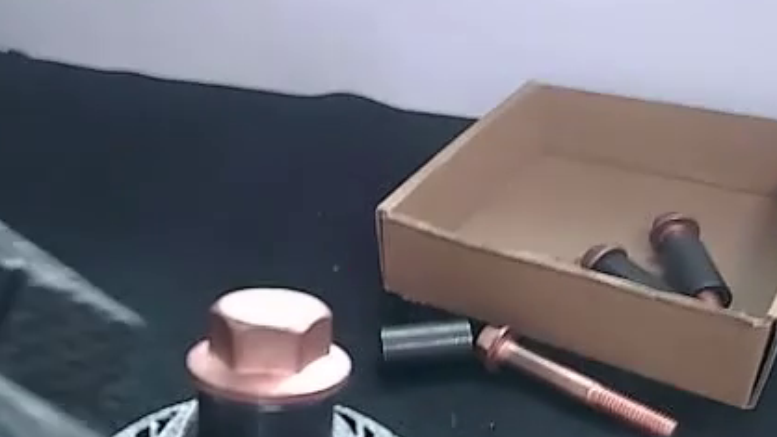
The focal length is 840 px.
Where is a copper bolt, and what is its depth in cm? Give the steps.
Position in the image: (500, 348)
Endpoints: (478, 338), (676, 423)
Apparent size = sqrt((676 - 478)**2 + (423 - 338)**2) = 215 px
True size ~ 7.3 cm
Depth = focal length * true size / apparent size = 840 * 7.3 / 215 = 28.5 cm
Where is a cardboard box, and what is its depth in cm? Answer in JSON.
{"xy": [562, 172], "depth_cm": 43.4}
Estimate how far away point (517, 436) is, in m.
0.292
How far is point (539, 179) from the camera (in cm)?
42.8
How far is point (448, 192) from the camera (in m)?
0.383
